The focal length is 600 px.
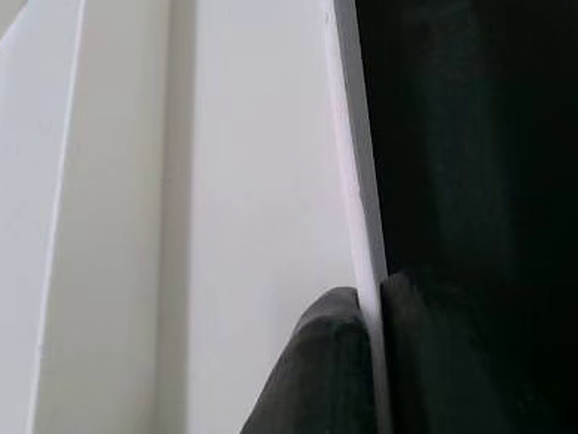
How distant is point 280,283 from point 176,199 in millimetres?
47

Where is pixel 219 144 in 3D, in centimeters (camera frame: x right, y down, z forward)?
(-1.8, -1.9, 16.5)

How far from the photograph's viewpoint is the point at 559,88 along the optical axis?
13.6 cm

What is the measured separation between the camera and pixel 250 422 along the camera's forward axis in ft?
0.230

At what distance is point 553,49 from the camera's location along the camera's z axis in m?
0.142

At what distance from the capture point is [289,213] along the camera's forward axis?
5.54 inches

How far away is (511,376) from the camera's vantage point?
0.062 meters

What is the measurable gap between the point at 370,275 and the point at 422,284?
0.015 meters

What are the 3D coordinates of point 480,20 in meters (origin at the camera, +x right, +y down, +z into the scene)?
(0.049, -0.050, 0.154)

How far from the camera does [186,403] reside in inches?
5.15

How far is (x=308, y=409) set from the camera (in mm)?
63

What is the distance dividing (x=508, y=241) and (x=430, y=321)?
61mm

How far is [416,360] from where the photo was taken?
6.7 centimetres

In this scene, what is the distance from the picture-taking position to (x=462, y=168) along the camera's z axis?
135 mm

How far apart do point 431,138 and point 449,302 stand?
7.6cm

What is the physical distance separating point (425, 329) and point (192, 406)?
0.247ft

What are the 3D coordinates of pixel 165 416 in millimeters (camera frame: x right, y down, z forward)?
(-27, 44, 133)
